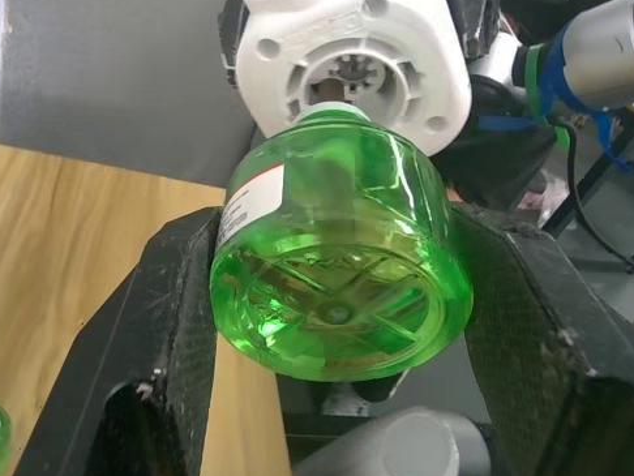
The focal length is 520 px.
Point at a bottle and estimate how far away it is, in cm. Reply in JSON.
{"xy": [339, 283], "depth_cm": 8.1}
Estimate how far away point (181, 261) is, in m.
0.075
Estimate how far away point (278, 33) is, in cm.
11.5
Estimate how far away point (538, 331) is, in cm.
6.3
